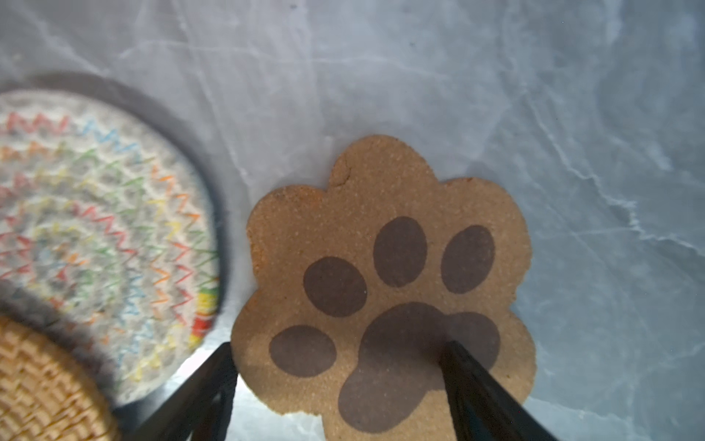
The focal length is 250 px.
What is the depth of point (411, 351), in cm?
9.7
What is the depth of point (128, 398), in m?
0.094
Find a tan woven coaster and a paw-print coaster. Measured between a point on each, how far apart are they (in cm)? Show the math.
Tan woven coaster: at (52, 401), depth ~ 8.4 cm
Paw-print coaster: at (393, 259), depth ~ 9.2 cm
Offset in the image plane ~ 12.6 cm
Depth offset = 9.2 - 8.4 = 0.8 cm
Total distance = sqrt(offset in the image plane**2 + depth offset**2) = sqrt(12.6**2 + 0.8**2) = 12.6 cm
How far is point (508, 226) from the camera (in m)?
0.094
